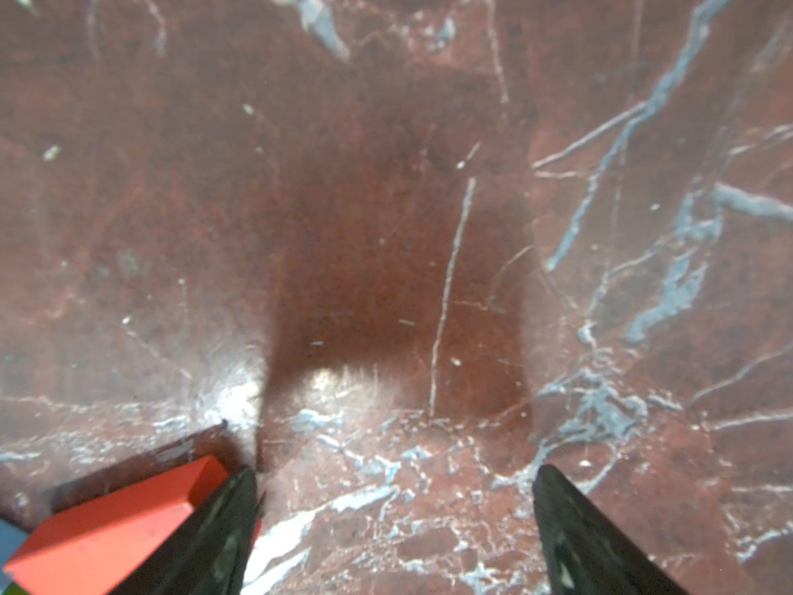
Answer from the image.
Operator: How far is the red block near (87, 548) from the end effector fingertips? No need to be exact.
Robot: Approximately 9 cm.
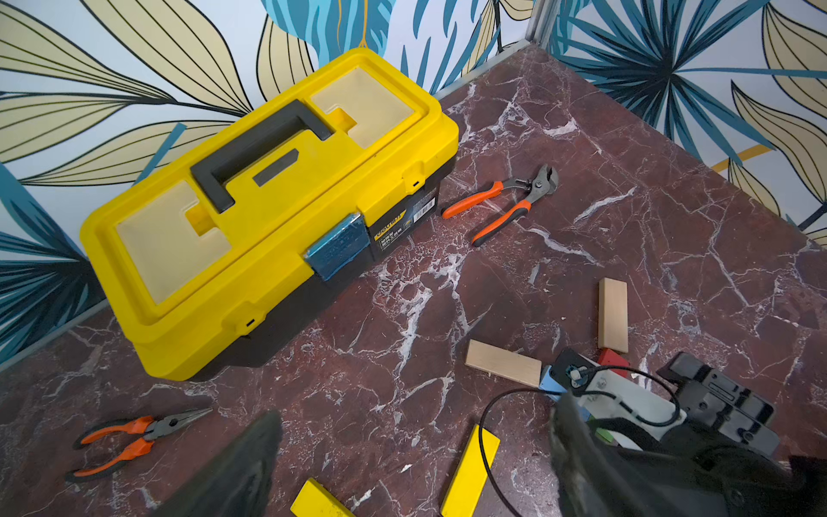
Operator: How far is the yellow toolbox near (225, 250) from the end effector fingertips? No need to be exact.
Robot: Approximately 22 cm.
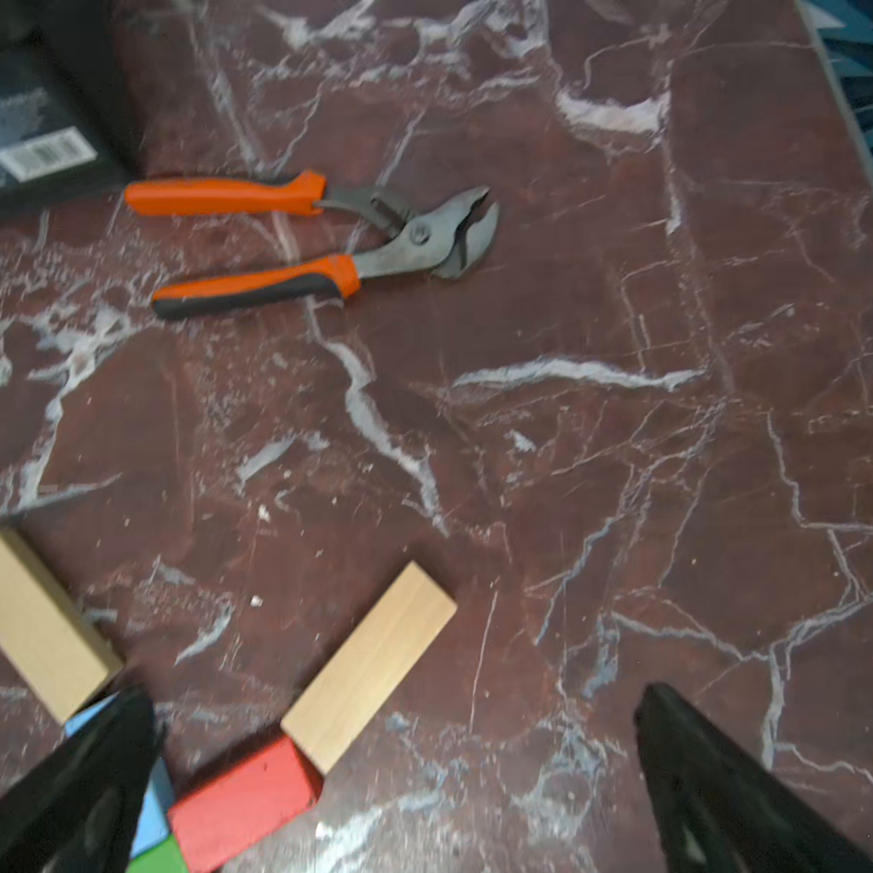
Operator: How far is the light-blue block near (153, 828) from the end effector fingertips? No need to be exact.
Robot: Approximately 20 cm.
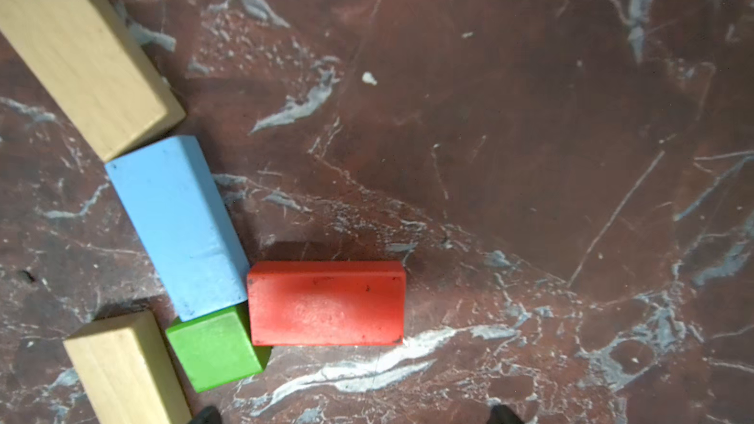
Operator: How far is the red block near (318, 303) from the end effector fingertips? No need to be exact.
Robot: Approximately 4 cm.
